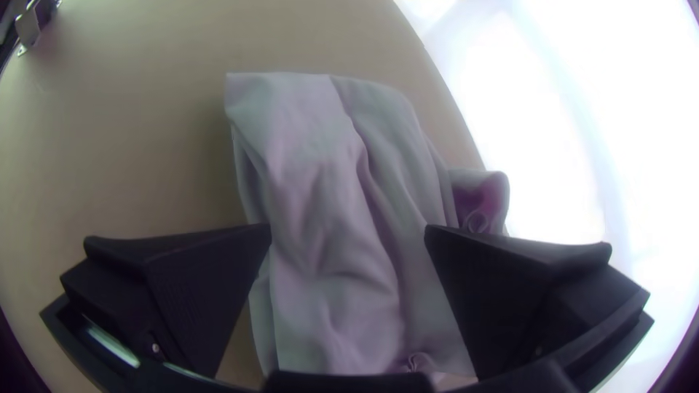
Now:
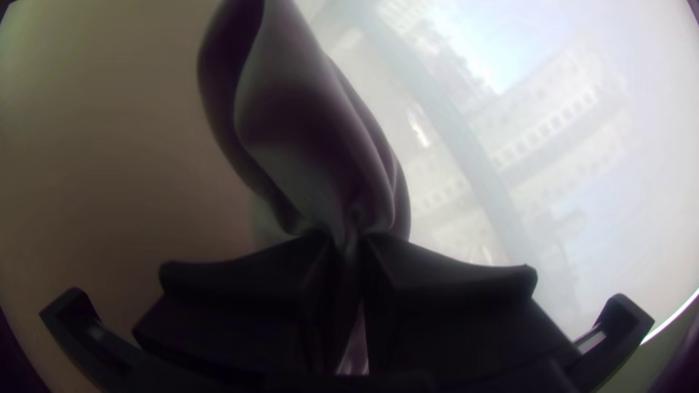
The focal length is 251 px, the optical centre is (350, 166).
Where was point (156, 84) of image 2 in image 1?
[318, 39]
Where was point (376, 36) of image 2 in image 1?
[529, 28]
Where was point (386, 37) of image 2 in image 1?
[539, 32]
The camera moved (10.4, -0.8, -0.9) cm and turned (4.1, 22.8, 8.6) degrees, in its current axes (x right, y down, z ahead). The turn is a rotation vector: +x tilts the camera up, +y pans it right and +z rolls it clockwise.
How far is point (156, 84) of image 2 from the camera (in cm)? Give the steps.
Same point in image 1: (318, 39)
Lens distortion: too large to triangulate
Depth by eye ~ 25.7 cm
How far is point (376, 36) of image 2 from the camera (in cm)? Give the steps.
Same point in image 1: (529, 28)
Lens distortion: too large to triangulate
Depth by eye ~ 52.8 cm
